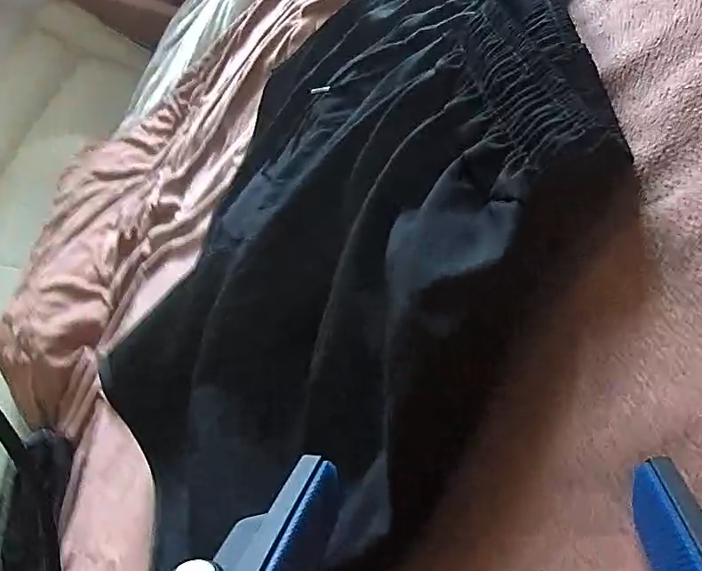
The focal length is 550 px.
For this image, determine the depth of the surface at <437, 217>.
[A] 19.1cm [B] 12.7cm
A

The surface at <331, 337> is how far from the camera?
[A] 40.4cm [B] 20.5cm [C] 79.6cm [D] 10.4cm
B

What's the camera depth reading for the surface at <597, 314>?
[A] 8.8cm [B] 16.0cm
B

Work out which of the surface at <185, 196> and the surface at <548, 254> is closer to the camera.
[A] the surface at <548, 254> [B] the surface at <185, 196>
A

